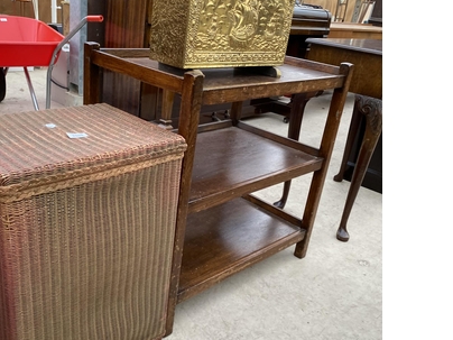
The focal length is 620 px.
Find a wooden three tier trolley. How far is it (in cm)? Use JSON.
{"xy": [230, 162], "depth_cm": 188.6}
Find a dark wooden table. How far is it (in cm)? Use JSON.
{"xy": [363, 103], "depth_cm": 215.3}
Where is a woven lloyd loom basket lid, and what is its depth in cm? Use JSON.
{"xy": [61, 146], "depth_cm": 133.4}
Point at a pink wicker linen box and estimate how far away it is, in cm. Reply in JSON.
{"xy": [65, 246], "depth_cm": 131.8}
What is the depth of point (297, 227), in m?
2.069
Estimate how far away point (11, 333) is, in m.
1.308
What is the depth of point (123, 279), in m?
1.461
